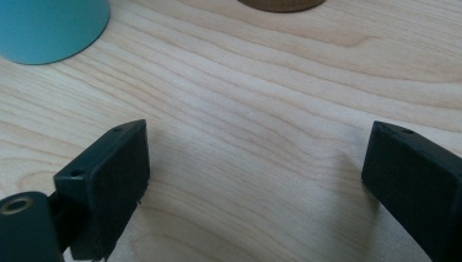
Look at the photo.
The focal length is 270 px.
Query: Of the teal cup at (37,14) and the spot at (8,206), which is a longer way from the camera?
Result: I'd go with the teal cup at (37,14).
Query: Is it the case that the spot at (187,154) is closer to the camera than the spot at (107,250)? Write 1 for yes and 0 for no.
Result: 0
Query: Relative to the camera, is the spot at (100,107) nearer than the spot at (413,190)? Write 1 for yes and 0 for no.
Result: 0
Query: depth of the spot at (333,114)
[meters]
Result: It's about 0.113 m away.
Query: Camera-to-spot at (369,116) range, in meters?
Result: Its depth is about 0.113 m.
Query: For the log: distance between the teal cup at (37,14) and the spot at (369,116), in meters?
Result: Approximately 0.143 m.
Query: Distance of the spot at (413,190) relative to the spot at (333,114), in meters?
Result: The distance is about 0.049 m.
Query: How much is the distance from the spot at (100,107) to the spot at (8,206), in meters?
Result: My estimate is 0.068 m.
